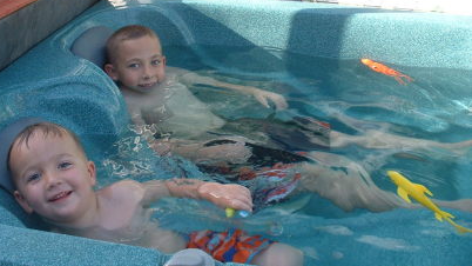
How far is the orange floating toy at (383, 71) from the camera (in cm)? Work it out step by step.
Edges: (360, 59), (410, 81)
Real size ≈ 29.4 cm
Size in pixels = √((410 − 360)² + (81 − 59)²) = 55 px
Focal length ≈ 610 px
Distance from the camera = focal length × real size / size in pixels = 610 × 29.4 / 55 = 326.1 cm
